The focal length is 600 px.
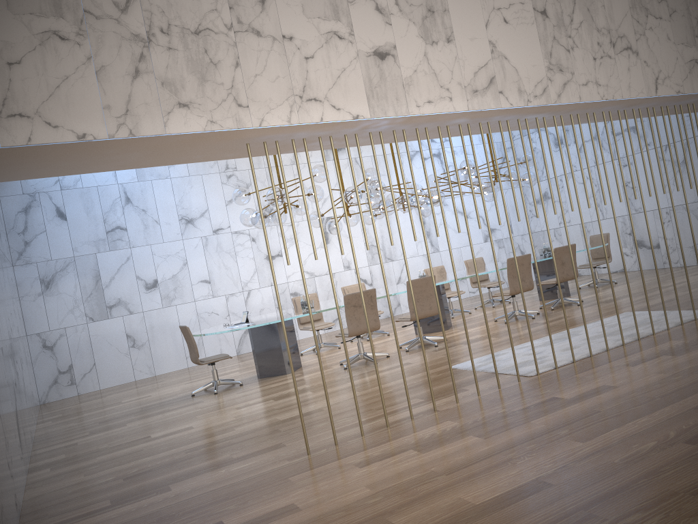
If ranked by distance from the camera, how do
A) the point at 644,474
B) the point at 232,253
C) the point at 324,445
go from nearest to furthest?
the point at 644,474, the point at 324,445, the point at 232,253

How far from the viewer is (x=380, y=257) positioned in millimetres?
5095

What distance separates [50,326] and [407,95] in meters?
8.65

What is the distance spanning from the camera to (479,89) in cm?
538

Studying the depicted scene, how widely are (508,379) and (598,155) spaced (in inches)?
379

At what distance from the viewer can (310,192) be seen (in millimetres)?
9590

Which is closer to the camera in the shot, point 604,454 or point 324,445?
point 604,454

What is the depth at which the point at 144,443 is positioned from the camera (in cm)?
613

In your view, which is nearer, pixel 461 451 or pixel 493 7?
pixel 461 451

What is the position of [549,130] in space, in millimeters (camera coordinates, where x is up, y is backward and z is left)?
(3236, -14906, -4933)

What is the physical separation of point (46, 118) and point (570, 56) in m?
4.72

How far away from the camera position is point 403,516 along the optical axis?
3246 millimetres

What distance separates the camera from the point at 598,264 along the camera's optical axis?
38.6 ft

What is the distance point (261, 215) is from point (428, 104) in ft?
5.66

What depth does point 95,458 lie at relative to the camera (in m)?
5.94

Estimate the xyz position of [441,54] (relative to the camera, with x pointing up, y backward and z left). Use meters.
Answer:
(1.79, -5.23, -0.80)

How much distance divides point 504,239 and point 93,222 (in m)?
9.79

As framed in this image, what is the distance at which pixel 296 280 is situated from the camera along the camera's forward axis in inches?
512

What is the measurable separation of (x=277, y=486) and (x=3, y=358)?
319 cm

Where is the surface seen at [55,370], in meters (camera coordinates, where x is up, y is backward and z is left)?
(-1.95, -10.84, 5.26)

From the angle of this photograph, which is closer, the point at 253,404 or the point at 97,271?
the point at 253,404

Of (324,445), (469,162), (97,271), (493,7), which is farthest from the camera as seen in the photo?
(97,271)

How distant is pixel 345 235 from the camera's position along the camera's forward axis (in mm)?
13619
